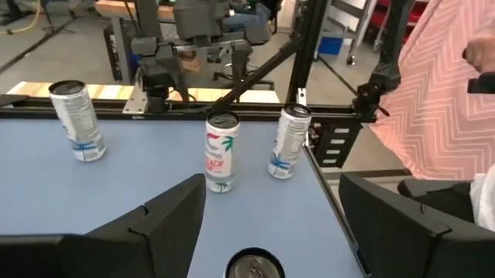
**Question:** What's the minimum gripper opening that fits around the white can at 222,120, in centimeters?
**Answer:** 5.1 cm

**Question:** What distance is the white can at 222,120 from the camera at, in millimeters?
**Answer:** 421 mm

